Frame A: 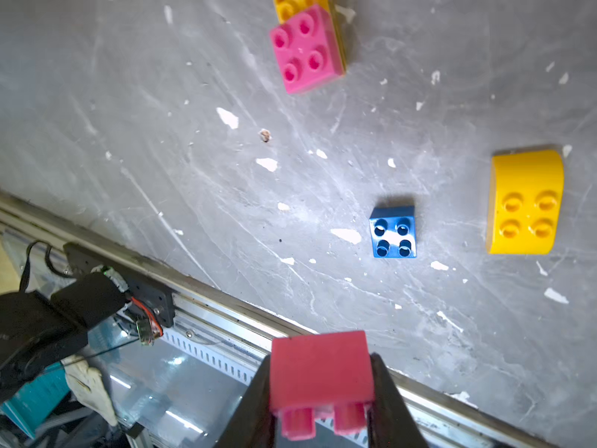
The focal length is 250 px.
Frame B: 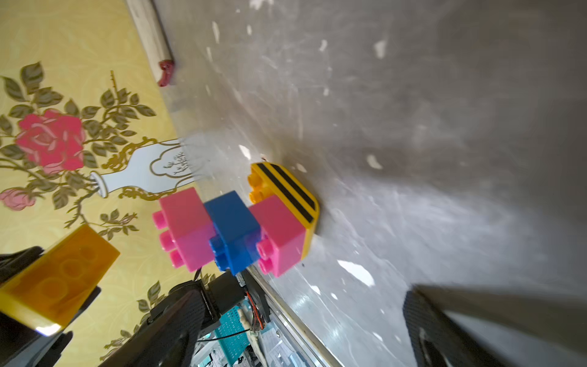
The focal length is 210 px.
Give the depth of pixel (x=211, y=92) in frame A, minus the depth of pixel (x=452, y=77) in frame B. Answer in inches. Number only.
6.3

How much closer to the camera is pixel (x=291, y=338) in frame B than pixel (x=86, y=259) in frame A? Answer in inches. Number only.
3.6

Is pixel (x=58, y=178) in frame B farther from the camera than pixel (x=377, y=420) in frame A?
yes

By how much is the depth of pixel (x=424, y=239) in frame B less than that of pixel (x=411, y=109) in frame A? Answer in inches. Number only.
3.2

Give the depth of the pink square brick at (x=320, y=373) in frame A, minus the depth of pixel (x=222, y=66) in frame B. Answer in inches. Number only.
-3.7

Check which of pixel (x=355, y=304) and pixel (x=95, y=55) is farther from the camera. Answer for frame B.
pixel (x=95, y=55)

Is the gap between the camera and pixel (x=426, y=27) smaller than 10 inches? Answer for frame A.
yes

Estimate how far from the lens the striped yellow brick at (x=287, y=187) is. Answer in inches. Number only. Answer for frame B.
5.1

